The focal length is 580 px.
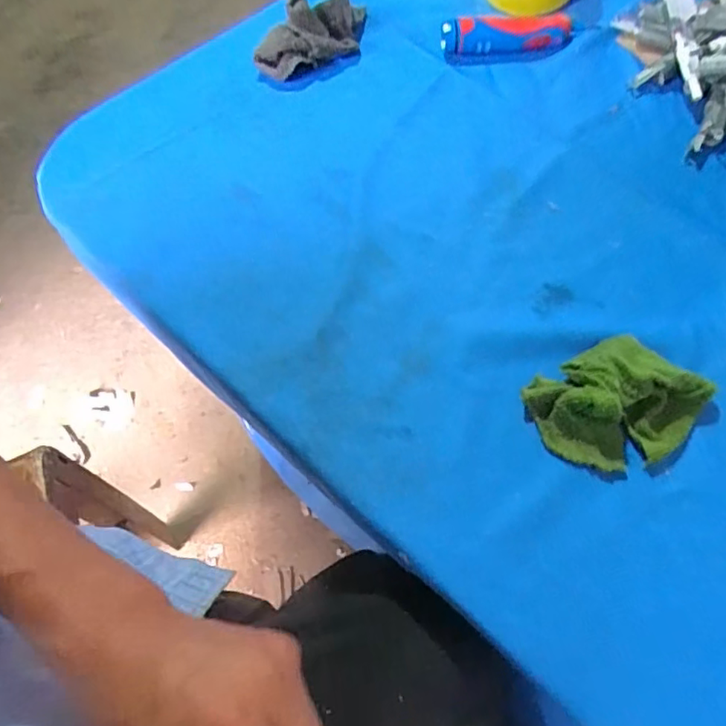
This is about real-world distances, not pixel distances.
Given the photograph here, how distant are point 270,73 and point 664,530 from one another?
0.536m

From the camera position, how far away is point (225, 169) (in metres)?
0.538

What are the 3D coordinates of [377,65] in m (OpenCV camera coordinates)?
(0.015, -0.305, 0.601)

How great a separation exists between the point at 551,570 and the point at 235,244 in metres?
0.343

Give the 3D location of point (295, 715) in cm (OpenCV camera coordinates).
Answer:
(-2.8, 14.8, 24.5)

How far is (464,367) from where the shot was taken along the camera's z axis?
42.4cm

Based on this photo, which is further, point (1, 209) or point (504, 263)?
point (1, 209)

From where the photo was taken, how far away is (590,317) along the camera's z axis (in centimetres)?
44.3

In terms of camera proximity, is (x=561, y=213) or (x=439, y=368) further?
(x=561, y=213)

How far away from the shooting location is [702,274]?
453mm

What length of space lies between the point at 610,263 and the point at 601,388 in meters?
0.137

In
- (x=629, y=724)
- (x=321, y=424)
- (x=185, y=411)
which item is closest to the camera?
(x=629, y=724)

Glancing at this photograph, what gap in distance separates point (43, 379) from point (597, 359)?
117.4 cm

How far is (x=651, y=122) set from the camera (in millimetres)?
540

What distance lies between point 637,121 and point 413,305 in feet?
0.973

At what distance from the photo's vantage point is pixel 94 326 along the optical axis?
4.040 feet

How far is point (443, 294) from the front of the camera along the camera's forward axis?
0.458 m

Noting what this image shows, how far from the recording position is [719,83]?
52.6cm

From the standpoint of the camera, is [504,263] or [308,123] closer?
[504,263]

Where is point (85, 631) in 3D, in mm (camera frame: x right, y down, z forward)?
(-130, 126, 276)

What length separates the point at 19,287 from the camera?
1261mm

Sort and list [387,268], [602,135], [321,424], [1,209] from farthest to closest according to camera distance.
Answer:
[1,209] > [602,135] > [387,268] > [321,424]

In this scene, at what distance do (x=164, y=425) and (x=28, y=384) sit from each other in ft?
1.172
